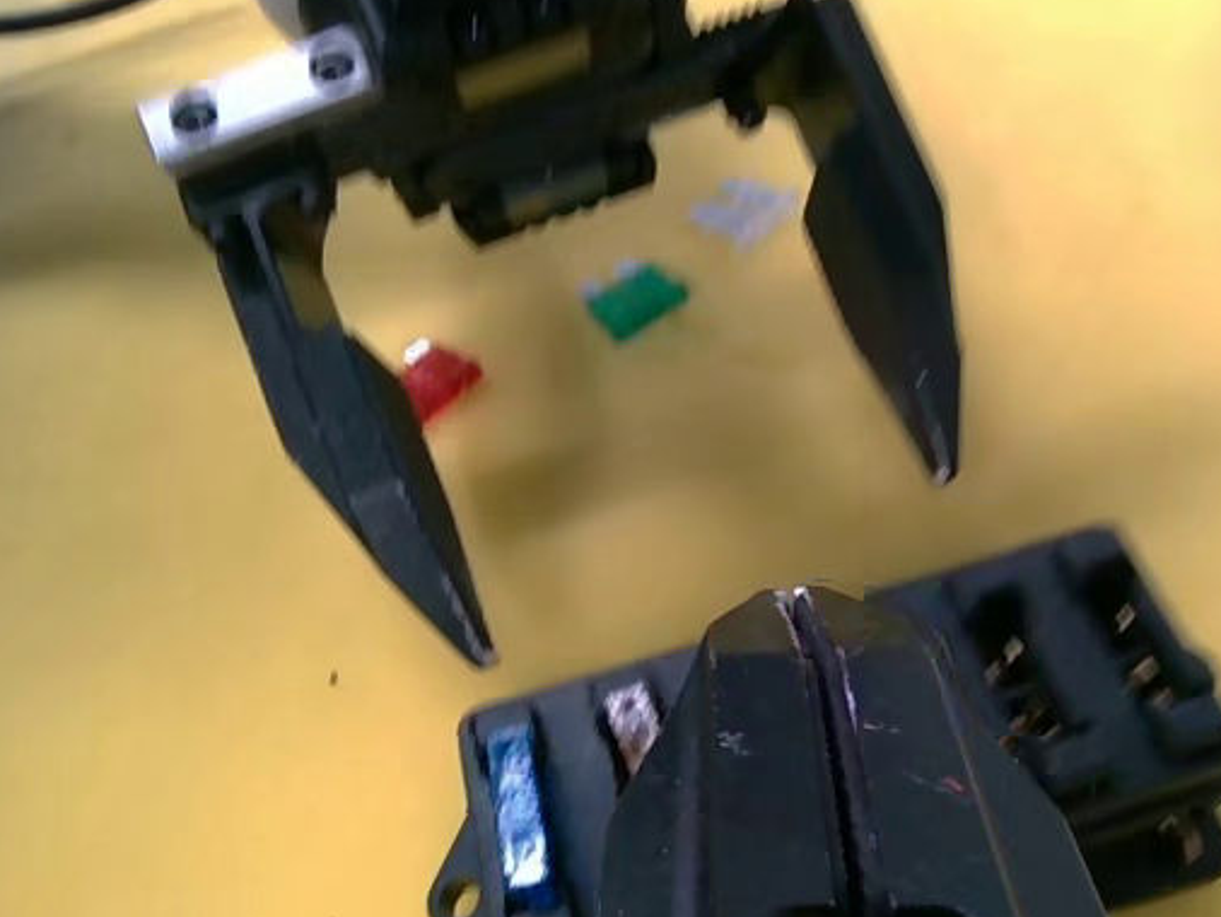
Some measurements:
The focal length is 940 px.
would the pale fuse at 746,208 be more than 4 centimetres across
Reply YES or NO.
NO

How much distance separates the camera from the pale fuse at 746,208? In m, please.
0.208

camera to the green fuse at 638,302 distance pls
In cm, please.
19.1

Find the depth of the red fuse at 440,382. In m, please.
0.180

